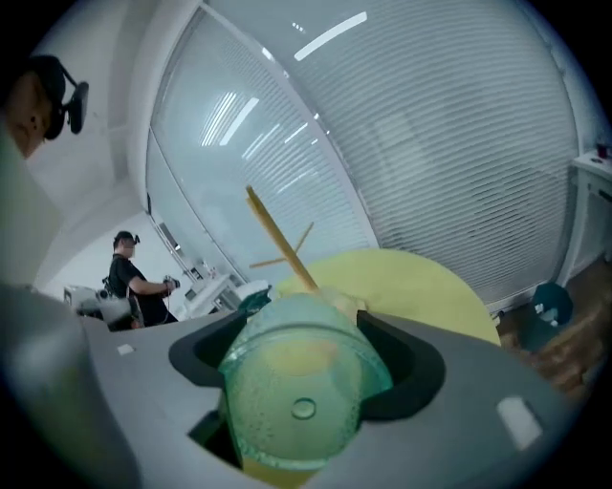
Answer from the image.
The camera's distance to point x=213, y=223 comes out to nine hundred fifty-five millimetres.
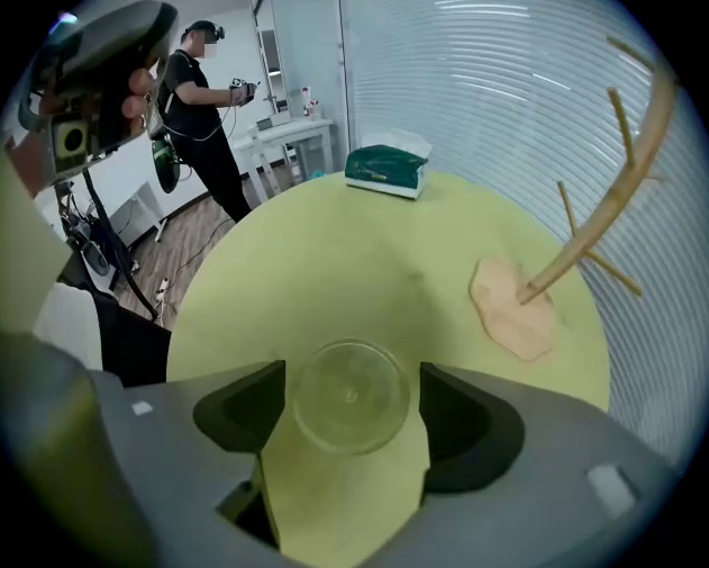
The camera's distance to point x=341, y=350 comes out to one hundred sixty-eight millimetres.
